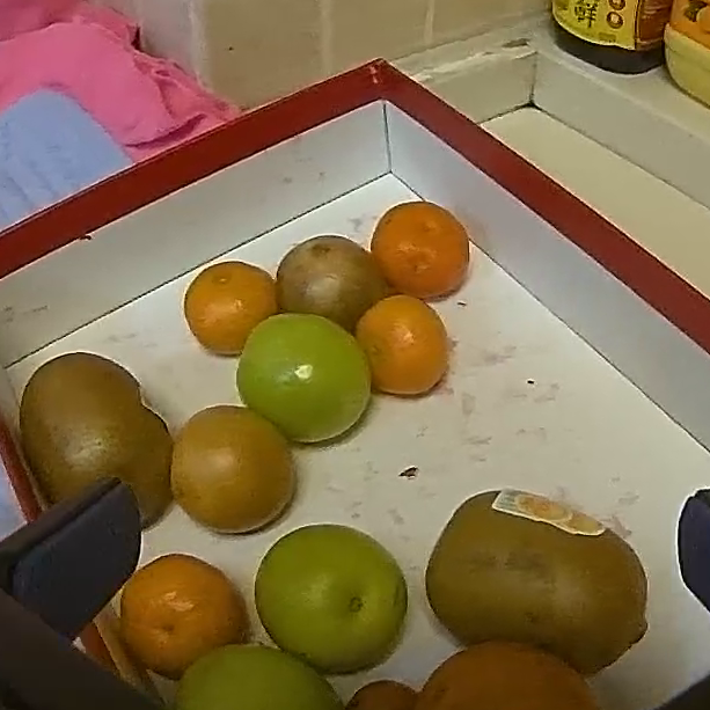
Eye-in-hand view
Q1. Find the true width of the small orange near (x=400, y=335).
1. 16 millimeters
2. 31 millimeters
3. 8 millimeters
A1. 2

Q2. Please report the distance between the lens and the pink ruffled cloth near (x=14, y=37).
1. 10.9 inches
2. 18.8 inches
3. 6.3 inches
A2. 2

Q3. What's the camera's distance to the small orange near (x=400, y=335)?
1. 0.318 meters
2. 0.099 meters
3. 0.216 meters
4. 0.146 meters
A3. 1

